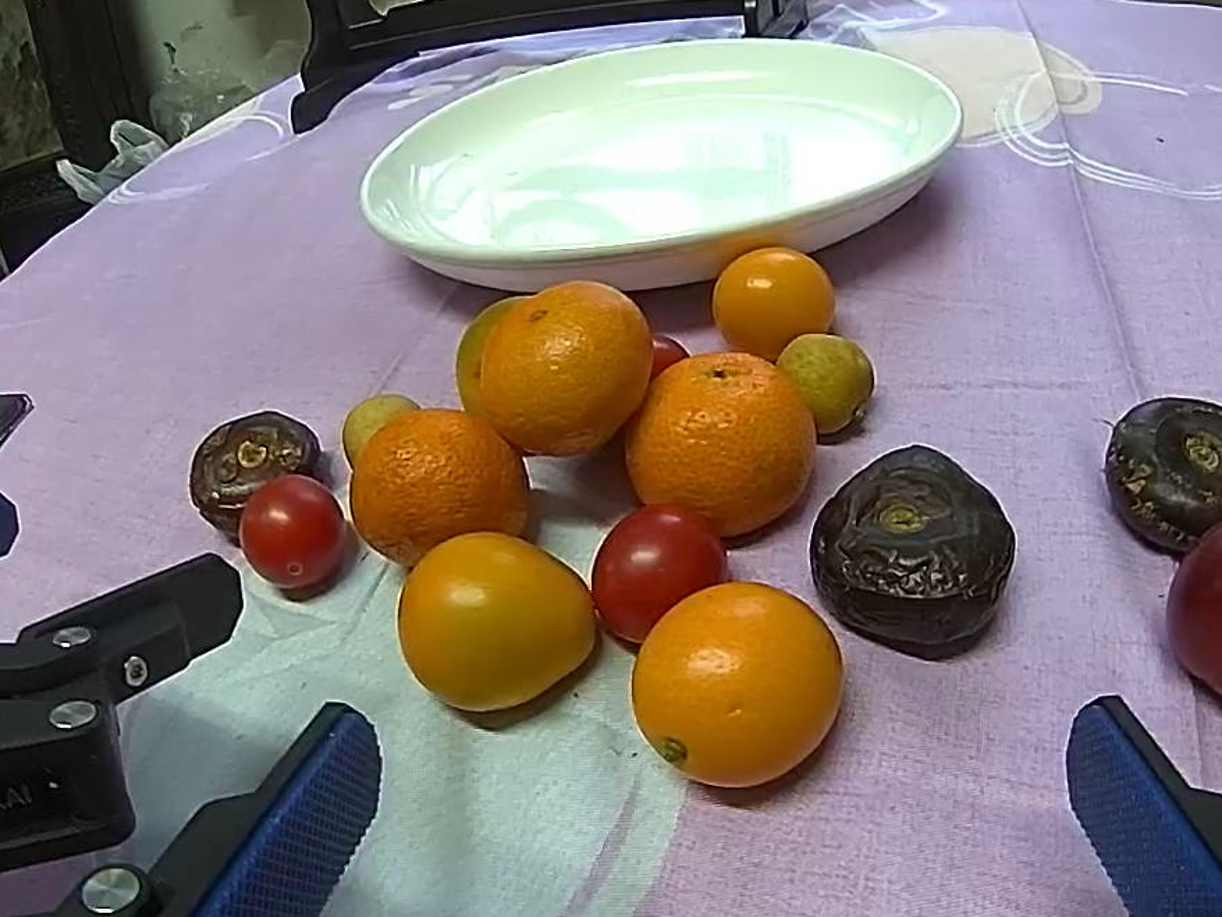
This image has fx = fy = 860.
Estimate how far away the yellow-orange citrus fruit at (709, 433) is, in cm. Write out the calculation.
Actual size ≈ 4.3 cm
Opposite edges: (642, 406), (811, 475)
Size in pixels = √((811 - 642)² + (475 - 406)²) = 183 px
Depth = focal length × actual size / size in pixels = 860 × 4.3 / 183 = 20.2 cm
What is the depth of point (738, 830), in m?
0.154
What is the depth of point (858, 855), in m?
0.147
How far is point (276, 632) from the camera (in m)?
0.201
